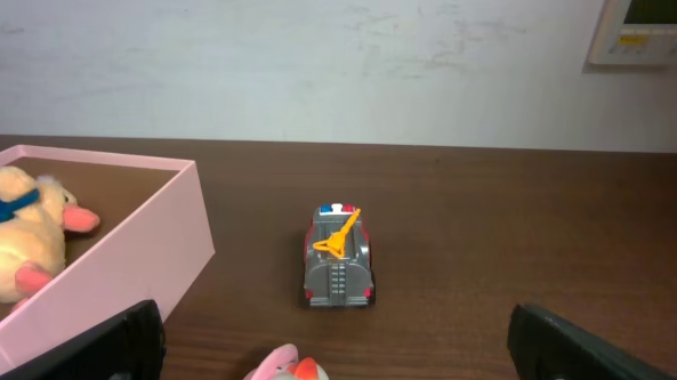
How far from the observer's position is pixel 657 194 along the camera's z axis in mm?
485

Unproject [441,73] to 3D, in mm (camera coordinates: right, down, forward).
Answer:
(156, -177, 558)

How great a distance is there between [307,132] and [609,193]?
44.4 cm

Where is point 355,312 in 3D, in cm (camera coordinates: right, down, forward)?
(1.4, 10.2, 31.2)

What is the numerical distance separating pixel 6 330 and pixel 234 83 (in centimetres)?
47.1

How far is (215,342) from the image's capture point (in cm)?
28.5

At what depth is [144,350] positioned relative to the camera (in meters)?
0.085

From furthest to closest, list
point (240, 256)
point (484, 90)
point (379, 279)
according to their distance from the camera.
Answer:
point (484, 90) → point (240, 256) → point (379, 279)

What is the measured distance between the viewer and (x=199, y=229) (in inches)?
13.45

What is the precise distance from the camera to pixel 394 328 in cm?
29.8

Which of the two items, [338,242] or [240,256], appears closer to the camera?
[338,242]

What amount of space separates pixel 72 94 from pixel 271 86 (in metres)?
0.336

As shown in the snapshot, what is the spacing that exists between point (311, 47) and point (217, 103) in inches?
7.07

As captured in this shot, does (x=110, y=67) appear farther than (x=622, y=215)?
Yes

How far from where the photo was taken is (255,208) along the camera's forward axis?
0.450 metres

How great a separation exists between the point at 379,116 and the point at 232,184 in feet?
0.842

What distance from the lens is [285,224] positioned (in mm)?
422

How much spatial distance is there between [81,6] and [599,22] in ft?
2.439

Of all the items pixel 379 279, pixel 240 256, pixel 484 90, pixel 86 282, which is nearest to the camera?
pixel 86 282

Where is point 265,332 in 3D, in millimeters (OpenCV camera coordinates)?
(-58, 112, 293)

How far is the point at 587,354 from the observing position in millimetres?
68

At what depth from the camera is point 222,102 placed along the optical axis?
1.969 feet

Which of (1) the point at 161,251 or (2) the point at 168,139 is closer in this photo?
(1) the point at 161,251
